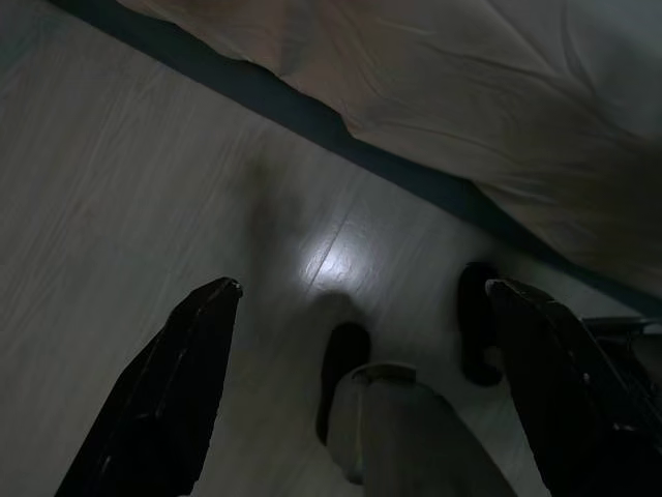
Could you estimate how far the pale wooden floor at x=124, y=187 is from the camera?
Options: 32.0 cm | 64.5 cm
64.5 cm

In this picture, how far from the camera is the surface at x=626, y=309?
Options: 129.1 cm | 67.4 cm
67.4 cm

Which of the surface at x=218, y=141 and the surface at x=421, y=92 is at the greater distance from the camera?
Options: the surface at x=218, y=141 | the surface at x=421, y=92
the surface at x=218, y=141

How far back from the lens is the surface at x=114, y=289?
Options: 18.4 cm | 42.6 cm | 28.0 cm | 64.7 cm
64.7 cm

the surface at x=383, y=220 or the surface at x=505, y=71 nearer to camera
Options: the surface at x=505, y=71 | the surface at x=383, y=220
the surface at x=505, y=71

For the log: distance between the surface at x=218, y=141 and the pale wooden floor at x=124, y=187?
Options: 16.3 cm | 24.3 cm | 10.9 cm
16.3 cm

